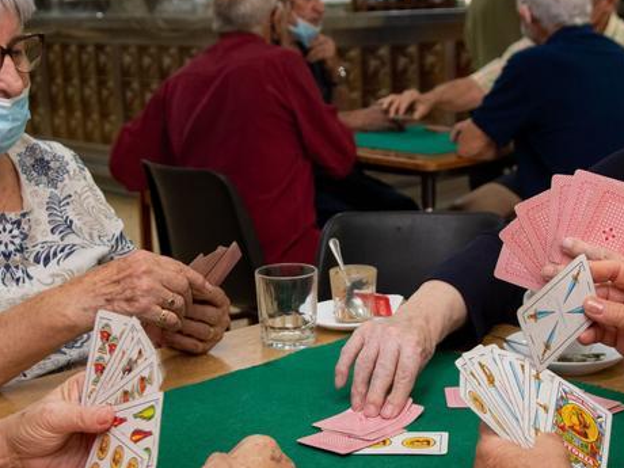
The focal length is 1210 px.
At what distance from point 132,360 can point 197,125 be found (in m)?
3.15

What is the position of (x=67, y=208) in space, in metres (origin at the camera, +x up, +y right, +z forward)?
(0.05, -0.51, 2.54)

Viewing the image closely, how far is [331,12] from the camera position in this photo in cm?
803

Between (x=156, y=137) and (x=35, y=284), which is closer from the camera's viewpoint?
(x=35, y=284)

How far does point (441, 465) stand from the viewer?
161 centimetres

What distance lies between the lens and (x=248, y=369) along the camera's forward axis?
6.87ft

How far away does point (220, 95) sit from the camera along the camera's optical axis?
4467 millimetres

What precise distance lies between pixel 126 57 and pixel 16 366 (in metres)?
6.73

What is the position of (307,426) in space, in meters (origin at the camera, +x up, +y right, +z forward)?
(-0.29, -0.01, 1.78)

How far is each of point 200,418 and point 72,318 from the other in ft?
1.06

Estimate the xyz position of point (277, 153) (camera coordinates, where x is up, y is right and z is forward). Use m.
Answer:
(0.29, -0.13, 4.49)

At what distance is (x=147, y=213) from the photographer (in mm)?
5635

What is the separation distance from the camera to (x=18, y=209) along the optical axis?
2.46m

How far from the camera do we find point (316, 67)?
19.5 ft

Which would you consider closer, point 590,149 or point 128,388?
point 128,388

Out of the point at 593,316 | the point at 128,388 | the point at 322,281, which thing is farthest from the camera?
the point at 322,281

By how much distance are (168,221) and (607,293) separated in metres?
2.47

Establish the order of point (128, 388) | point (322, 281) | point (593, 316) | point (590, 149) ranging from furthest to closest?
1. point (590, 149)
2. point (322, 281)
3. point (593, 316)
4. point (128, 388)

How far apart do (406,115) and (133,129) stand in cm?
160

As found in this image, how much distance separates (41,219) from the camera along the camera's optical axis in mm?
2471

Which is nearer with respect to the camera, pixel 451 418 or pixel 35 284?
pixel 451 418

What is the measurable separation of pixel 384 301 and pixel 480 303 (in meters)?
0.27

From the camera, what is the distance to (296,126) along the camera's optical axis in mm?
4554
